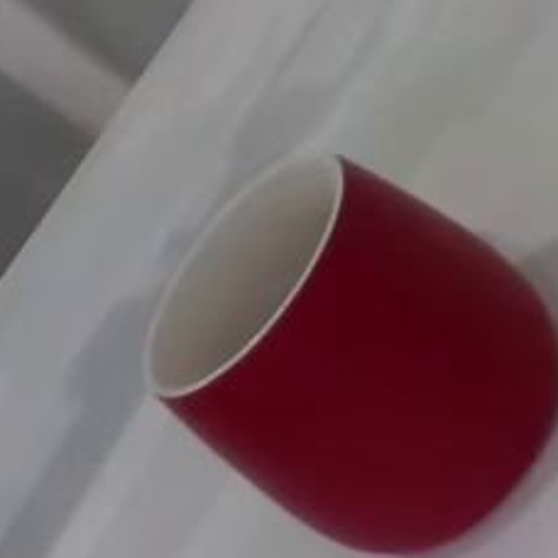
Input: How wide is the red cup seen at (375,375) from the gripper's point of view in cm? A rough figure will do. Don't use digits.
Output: ten centimetres
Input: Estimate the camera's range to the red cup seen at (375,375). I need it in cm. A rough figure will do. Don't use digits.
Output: thirty-four centimetres
